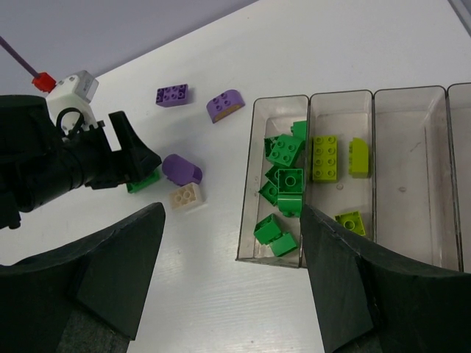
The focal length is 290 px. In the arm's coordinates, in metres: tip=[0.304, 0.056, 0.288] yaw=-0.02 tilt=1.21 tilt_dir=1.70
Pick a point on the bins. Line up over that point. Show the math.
Bins: pixel (268, 259)
Where the gripper would land: (312, 246)
Error right in the image ≈ -0.053 m
Error up in the image ≈ -0.017 m
Image right, in the arm's axes = (cos(yaw), sin(yaw)) = (cos(-0.02), sin(-0.02)) = (1.000, -0.020)
Image up, in the arm's axes = (-sin(yaw), cos(yaw)) = (0.020, 1.000)
Move = error right × image right + error up × image up = -0.053 × (1.000, -0.020) + (-0.017) × (0.020, 1.000) = (-0.053, -0.016) m
Target = tip + move = (0.304, 0.056) + (-0.053, -0.016) = (0.251, 0.040) m
Length of the move = √((-0.053)² + (-0.016)²) = 0.055 m
Already lined up (within 0.02 m)? 0.055 ≥ 0.02, so no
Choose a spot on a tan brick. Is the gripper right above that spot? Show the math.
Tan brick: pixel (185, 195)
Where the gripper would land: (312, 246)
Error right in the image ≈ -0.189 m
Error up in the image ≈ 0.080 m
Image right, in the arm's axes = (cos(yaw), sin(yaw)) = (cos(-0.02), sin(-0.02)) = (1.000, -0.020)
Image up, in the arm's axes = (-sin(yaw), cos(yaw)) = (0.020, 1.000)
Move = error right × image right + error up × image up = -0.189 × (1.000, -0.020) + 0.080 × (0.020, 1.000) = (-0.187, 0.084) m
Target = tip + move = (0.304, 0.056) + (-0.187, 0.084) = (0.117, 0.140) m
Length of the move = √((-0.187)² + 0.084²) = 0.205 m
Lined up (within 0.02 m)? 0.205 ≥ 0.02, so no
